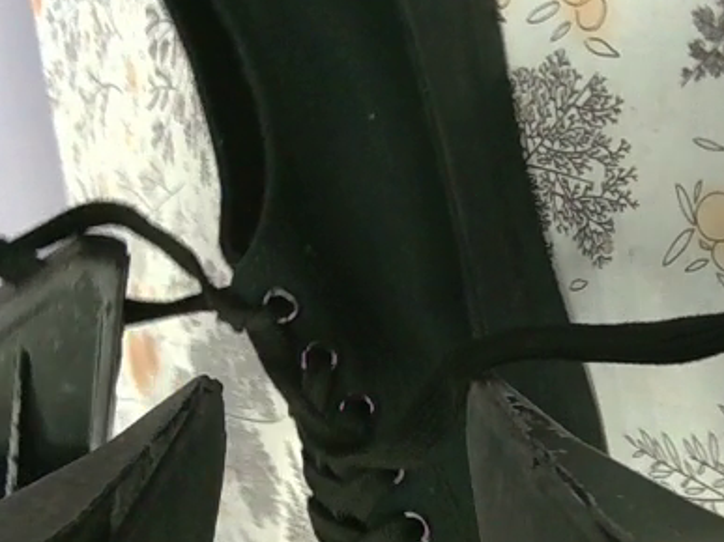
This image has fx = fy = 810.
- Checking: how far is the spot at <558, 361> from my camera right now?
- I'd say 0.191 m.
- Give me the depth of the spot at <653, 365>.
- It's roughly 0.176 m from the lens.
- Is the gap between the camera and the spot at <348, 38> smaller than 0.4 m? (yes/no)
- Yes.
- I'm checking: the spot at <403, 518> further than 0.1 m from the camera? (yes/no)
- Yes.
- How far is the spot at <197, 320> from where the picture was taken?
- It's about 0.430 m away.
